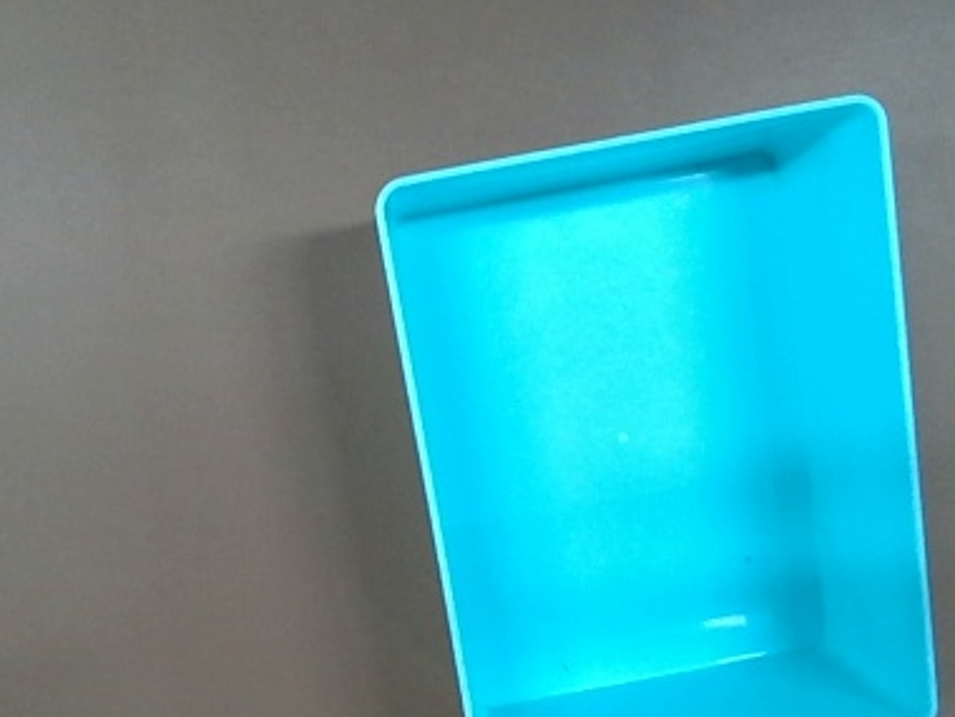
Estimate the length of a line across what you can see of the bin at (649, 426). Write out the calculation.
Physical size: about 25.8 cm
Edge pixels: (428, 498), (912, 411)
Size in the image = sqrt((912 - 428)^2 + (498 - 411)^2) = 492 px
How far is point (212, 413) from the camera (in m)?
0.568
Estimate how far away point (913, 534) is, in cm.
48.0
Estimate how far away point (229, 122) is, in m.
0.543
